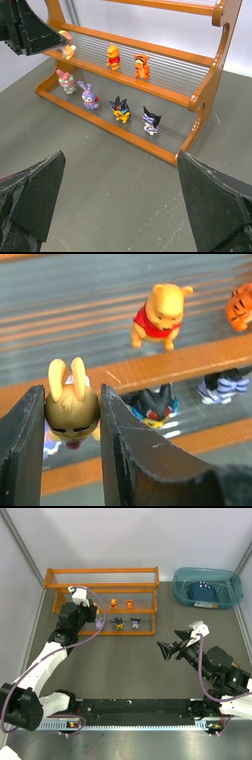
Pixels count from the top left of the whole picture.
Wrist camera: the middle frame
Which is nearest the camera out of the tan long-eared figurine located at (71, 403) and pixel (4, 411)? The tan long-eared figurine located at (71, 403)
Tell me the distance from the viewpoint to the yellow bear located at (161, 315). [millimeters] About 214mm
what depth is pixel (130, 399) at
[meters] About 0.339m
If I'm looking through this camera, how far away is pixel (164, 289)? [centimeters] About 21.2cm
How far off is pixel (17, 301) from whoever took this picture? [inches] About 9.7in
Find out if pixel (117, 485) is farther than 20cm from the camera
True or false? False
